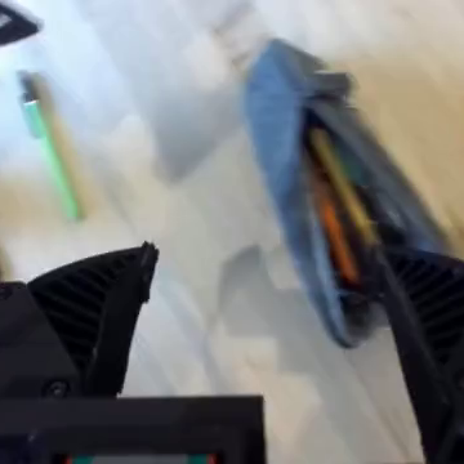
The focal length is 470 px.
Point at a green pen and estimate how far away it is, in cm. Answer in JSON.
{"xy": [34, 114], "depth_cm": 43.5}
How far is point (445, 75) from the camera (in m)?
0.393
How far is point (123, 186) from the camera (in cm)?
43.0
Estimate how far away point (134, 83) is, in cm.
43.0
